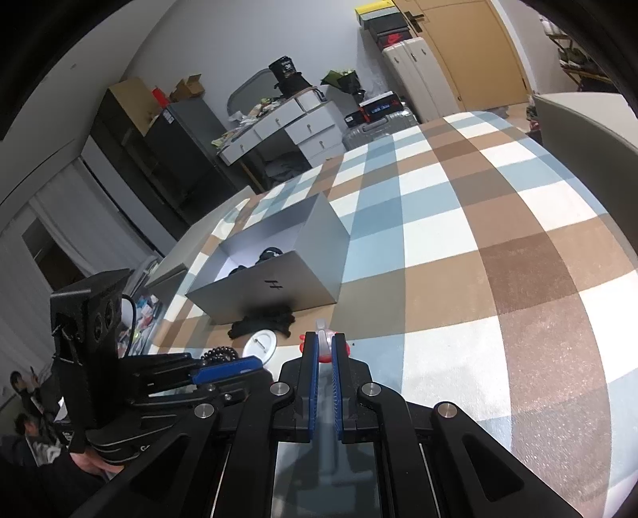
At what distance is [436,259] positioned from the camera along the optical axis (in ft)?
0.608

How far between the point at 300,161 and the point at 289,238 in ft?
6.091

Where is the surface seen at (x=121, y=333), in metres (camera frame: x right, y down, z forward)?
(-1.114, 0.310, 0.978)

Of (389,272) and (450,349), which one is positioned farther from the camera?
(389,272)

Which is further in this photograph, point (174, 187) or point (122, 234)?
point (122, 234)

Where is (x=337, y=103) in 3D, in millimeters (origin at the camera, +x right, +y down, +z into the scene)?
(103, -1415, 1645)

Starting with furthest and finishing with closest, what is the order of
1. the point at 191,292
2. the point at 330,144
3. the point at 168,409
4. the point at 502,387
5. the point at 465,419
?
1. the point at 330,144
2. the point at 191,292
3. the point at 168,409
4. the point at 502,387
5. the point at 465,419

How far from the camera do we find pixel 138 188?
83.13 inches

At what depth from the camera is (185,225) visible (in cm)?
245.3

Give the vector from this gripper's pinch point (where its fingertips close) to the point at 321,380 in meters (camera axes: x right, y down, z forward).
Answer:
(-0.003, 0.039, 0.038)

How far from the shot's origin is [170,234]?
2.586 meters

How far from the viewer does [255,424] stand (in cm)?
6.1

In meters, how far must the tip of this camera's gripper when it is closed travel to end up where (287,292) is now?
0.098

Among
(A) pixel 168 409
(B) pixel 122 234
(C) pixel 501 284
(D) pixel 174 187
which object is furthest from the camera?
(B) pixel 122 234

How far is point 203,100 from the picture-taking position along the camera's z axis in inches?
68.53

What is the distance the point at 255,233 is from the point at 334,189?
184 mm

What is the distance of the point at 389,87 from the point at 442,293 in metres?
2.110

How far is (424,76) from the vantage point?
41.13 inches

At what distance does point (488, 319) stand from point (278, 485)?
17.5 cm

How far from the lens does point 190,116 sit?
1.580m

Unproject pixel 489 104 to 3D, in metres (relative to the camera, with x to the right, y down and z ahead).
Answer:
(1.392, -1.467, 1.346)

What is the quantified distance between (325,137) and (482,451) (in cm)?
183.3

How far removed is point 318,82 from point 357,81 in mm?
377

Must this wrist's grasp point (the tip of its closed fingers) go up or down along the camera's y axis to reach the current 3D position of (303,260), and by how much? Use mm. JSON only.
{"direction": "up", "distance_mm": 49}

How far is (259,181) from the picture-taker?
2090 millimetres

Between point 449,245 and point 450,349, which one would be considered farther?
point 449,245

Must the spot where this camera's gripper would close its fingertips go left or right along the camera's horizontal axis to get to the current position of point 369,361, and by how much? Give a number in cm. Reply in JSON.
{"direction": "right", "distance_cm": 2.9}
